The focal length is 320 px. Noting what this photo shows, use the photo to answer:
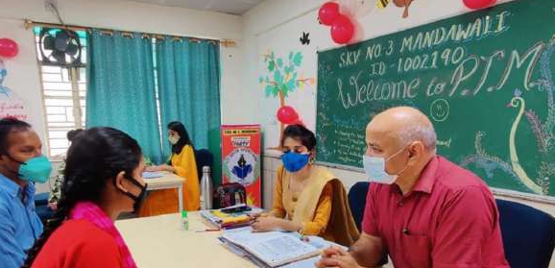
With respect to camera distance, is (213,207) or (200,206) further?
(200,206)

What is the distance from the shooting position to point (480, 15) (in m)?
2.09

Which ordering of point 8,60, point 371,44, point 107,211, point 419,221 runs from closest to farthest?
point 107,211 < point 419,221 < point 371,44 < point 8,60

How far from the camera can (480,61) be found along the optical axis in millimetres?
2082

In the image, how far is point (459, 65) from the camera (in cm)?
219

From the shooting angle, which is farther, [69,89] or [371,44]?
[69,89]

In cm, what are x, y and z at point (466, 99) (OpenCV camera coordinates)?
(122, -22, 216)

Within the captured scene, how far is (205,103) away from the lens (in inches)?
176

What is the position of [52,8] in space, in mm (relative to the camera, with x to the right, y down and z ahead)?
(-2607, -1454, 3541)

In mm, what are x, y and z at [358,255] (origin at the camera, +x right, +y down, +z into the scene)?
(321, 489, 1284)

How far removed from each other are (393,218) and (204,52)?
3.79 m

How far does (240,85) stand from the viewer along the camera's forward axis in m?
4.81

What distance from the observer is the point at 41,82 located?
11.8 feet

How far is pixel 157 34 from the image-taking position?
4121 mm

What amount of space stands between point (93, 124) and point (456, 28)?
384 centimetres

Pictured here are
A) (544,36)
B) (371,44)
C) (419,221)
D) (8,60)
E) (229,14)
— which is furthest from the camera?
(229,14)

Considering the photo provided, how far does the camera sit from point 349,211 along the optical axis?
1.88 meters

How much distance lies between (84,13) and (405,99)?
3.71 m

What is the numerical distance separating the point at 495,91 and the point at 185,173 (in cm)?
277

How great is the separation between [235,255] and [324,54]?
2441mm

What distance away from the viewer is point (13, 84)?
3423 millimetres

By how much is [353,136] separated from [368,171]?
174 cm

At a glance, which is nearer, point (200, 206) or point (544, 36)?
point (544, 36)
